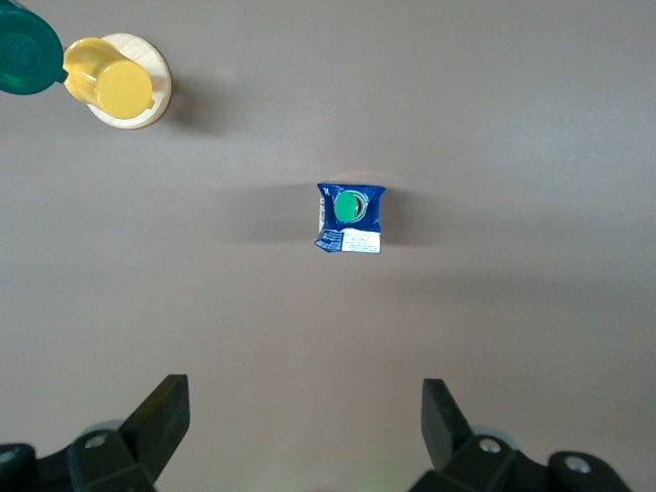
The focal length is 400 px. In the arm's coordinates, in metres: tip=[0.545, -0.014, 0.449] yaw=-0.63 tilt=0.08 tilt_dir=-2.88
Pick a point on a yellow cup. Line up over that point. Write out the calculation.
Yellow cup: at (108, 81)
Where the gripper would land: (338, 247)
Gap right in the picture ~ -0.242 m
Gap up in the picture ~ 0.208 m
Picture right, in the arm's axes = (cos(yaw), sin(yaw)) = (cos(-0.63), sin(-0.63)) = (0.808, -0.589)
Picture up, in the arm's axes = (-sin(yaw), cos(yaw)) = (0.589, 0.808)
Move = gap right * picture right + gap up * picture up = -0.242 * (0.808, -0.589) + 0.208 * (0.589, 0.808) = (-0.073, 0.311) m
Target = tip + move = (0.545, -0.014) + (-0.073, 0.311) = (0.472, 0.297) m
Distance to move = sqrt((-0.073)**2 + 0.311**2) = 0.319 m
Lined up to begin with (within 0.02 m)? 0.319 >= 0.02, so no
